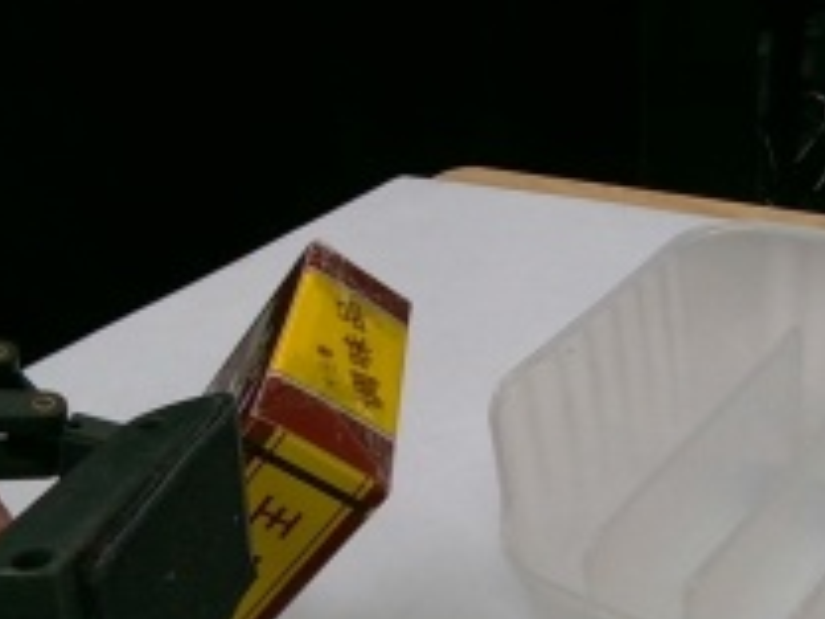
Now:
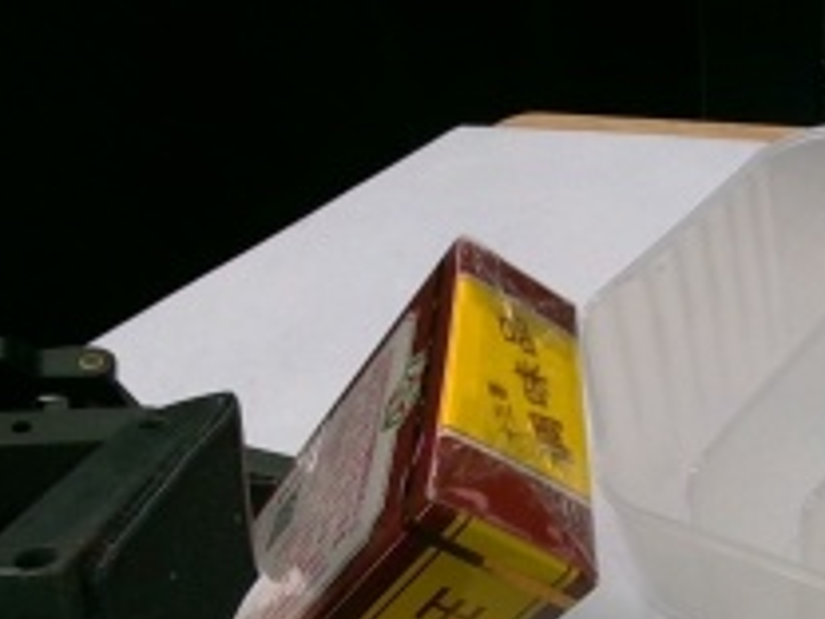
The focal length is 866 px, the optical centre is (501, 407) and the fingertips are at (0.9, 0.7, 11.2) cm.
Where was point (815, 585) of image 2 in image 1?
out of view
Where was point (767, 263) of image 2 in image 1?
[674, 344]
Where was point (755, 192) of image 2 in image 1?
[665, 279]
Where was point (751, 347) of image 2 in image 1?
[655, 423]
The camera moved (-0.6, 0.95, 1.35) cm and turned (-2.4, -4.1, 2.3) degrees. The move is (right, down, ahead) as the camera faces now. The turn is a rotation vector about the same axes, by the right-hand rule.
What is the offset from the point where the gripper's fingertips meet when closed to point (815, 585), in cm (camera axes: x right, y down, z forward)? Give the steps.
Same point in image 1: out of view, so can't triangulate
Depth by eye ≈ 18.3 cm
Right of the camera = (x - centre x) · depth / focal length = (815 - 501) · 18.3 / 866 = 6.6 cm
Down from the camera = (y - centre y) · depth / focal length = (585 - 407) · 18.3 / 866 = 3.8 cm
Offset = (right, down, depth) - fingertips = (6.6, 3.8, 18.3) - (0.9, 0.7, 11.2) = (5.7, 3.1, 7.1) cm
Between the fingers? no
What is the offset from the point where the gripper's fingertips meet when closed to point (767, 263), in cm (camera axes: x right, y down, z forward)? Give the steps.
Same point in image 1: (674, 344)
Lens distortion: small
Corrected for the turn = (674, 344) rotated by (2.4, 4.1, -2.3) degrees = (737, 298)
Parallax in y = 298 - 263 = 35 px
Pixels from centre = 298 - 407 = -109 px
Depth = (focal length · move down - pixels from centre · move ahead) / parallax = (866 · 0.95 - (-109) · 1.35) / 35 = (822.7 - (-147.15)) / 35 = 969.85 / 35 = 27.7 cm
Right of the camera = (x - centre x) · depth / focal length = (767 - 501) · 27.7 / 866 = 8.5 cm
Down from the camera = (y - centre y) · depth / focal length = (263 - 407) · 27.7 / 866 = -4.6 cm
Offset = (right, down, depth) - fingertips = (8.5, -4.6, 27.7) - (0.9, 0.7, 11.2) = (7.6, -5.3, 16.5) cm
Between the fingers? no
